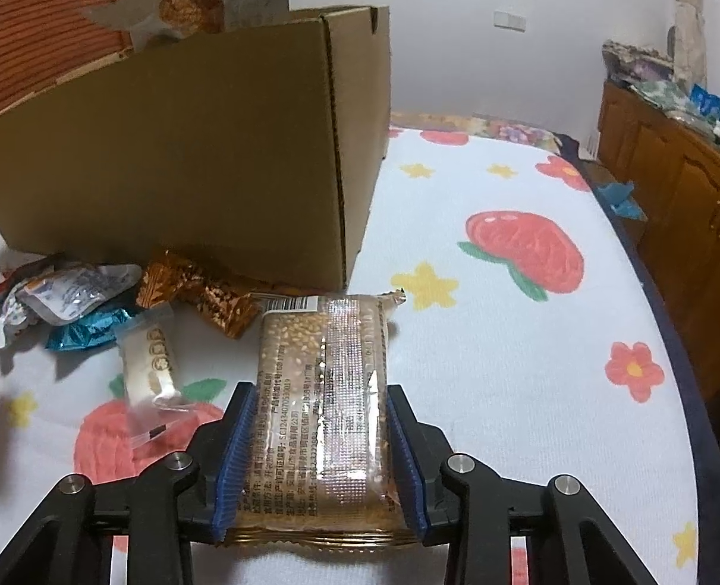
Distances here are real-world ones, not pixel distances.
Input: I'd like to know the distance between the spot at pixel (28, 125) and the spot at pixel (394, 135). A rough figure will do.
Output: roughly 11 inches
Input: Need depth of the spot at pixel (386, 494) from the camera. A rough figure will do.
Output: Close to 3 inches.
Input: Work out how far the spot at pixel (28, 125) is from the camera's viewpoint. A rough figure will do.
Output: The spot at pixel (28, 125) sits about 5 inches away.
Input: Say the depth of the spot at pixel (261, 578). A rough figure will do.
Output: It's about 3 inches away.
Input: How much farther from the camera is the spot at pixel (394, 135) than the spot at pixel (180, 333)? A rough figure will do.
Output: by 6 inches
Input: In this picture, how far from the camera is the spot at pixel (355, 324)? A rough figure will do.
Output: Estimated at 5 inches.
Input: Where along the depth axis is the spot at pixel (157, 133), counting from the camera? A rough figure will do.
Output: Estimated at 5 inches.
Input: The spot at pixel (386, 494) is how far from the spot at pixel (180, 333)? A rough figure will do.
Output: I get 5 inches.
